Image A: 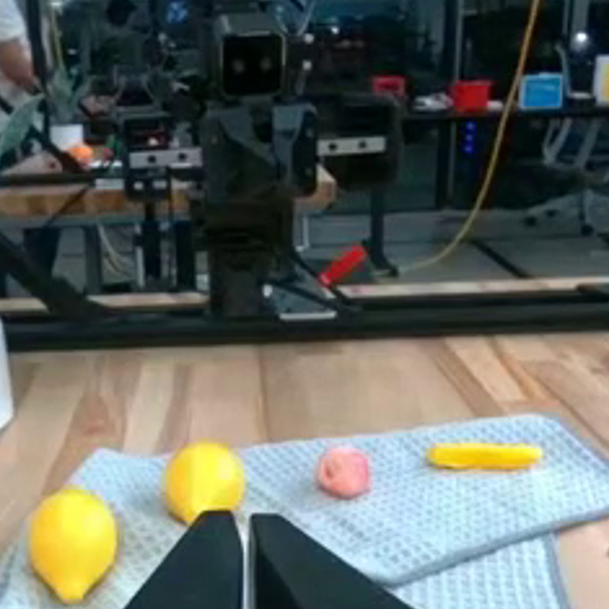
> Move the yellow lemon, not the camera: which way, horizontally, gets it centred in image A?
right
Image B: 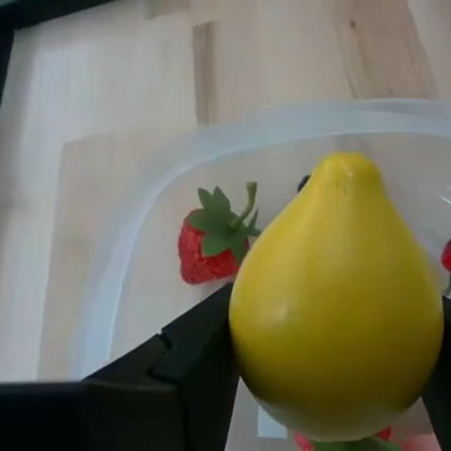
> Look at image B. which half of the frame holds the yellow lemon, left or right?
right
